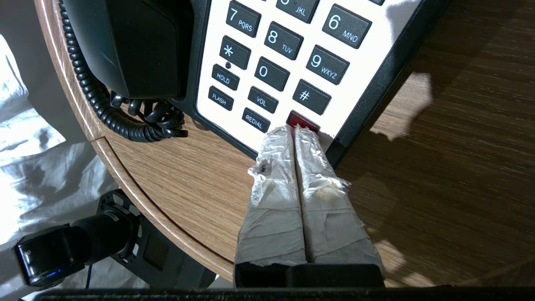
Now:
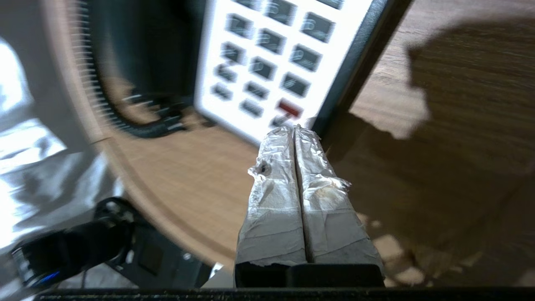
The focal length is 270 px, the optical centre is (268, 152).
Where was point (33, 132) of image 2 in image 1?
[33, 122]
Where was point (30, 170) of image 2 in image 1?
[31, 162]
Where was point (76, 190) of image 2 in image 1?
[80, 180]
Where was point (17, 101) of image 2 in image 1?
[13, 91]
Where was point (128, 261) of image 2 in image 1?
[134, 255]
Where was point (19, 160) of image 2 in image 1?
[20, 152]
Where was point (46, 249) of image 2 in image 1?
[48, 246]
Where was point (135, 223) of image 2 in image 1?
[140, 217]
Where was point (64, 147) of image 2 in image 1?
[64, 139]
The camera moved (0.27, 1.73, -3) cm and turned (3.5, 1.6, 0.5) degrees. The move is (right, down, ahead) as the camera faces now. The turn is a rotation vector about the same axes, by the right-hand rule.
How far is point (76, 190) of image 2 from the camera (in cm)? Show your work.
In image 1: (80, 180)
Lens distortion: small
With the camera's turn undone = (80, 180) rotated by (-3.5, -1.6, -0.5) degrees = (67, 199)
Shift in x = 67 − 76 = -9 px, too small to triangulate
Depth by eye ≈ 61.0 cm
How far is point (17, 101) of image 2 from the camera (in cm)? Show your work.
In image 1: (13, 91)
Lens distortion: small
With the camera's turn undone = (13, 91) rotated by (-3.5, -1.6, -0.5) degrees = (1, 109)
Shift in x = 1 − 17 = -16 px
Pixels from centre = 1 − 268 = -267 px
Depth = (focal length × move right − pixels from centre × move ahead) ÷ shift = (270 × 0.27 − (-267) × (-3)) ÷ (-16) = (72.9 − 801) ÷ (-16) = -728.1 ÷ (-16) = 45.5 cm
